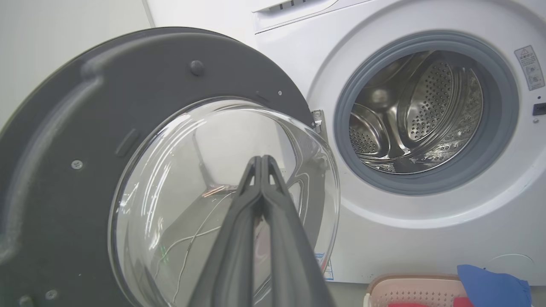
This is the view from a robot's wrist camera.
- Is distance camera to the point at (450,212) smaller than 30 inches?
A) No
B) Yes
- B
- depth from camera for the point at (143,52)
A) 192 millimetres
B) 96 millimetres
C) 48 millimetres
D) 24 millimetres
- A
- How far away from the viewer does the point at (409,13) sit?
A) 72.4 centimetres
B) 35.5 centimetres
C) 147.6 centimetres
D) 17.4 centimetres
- B
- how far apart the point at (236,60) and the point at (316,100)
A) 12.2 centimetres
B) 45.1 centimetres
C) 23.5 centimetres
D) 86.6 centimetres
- C
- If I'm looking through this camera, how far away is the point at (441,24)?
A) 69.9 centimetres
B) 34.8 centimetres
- B
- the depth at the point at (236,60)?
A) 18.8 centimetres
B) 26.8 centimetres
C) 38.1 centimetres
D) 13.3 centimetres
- B
